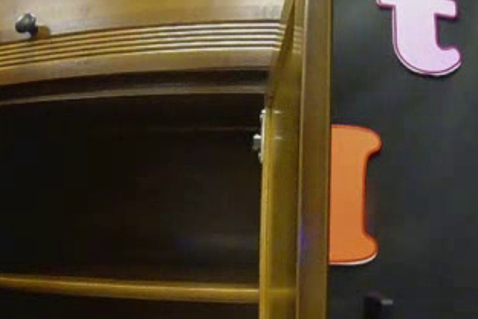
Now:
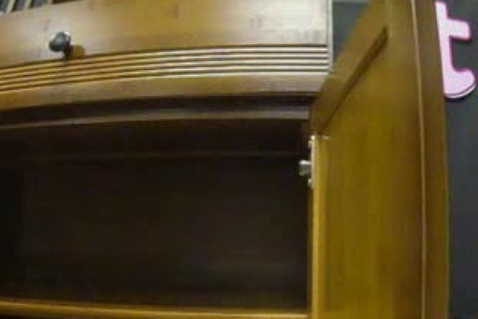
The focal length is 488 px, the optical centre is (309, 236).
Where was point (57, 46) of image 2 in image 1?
[23, 27]
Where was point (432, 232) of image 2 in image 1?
[310, 200]
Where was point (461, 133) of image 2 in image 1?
[442, 112]
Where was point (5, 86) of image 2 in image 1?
out of view
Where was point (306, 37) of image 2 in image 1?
[266, 12]
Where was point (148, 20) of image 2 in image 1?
out of view
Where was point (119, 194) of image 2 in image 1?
[96, 172]
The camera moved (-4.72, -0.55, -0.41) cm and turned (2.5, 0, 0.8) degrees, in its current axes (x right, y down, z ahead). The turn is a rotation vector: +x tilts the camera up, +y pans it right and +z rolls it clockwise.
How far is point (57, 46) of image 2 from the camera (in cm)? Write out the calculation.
Same point in image 1: (23, 27)
Lens distortion: too large to triangulate
Estimated depth ≈ 45.9 cm
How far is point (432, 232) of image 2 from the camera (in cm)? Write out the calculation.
Same point in image 1: (310, 200)
Lens distortion: too large to triangulate
Estimated depth ≈ 18.4 cm
